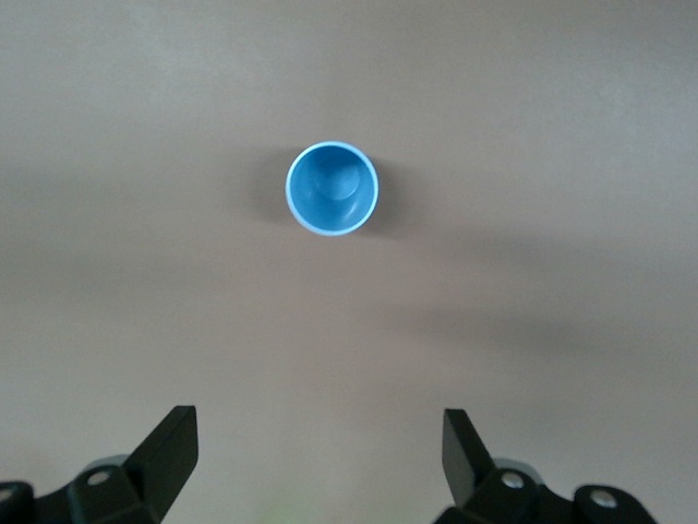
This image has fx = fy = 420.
What's the distance between the gripper's fingertips and the cup at (333, 179) in inches? Tell me briefly.
Answer: The distance separating the cup at (333, 179) from the fingertips is 13.0 inches.
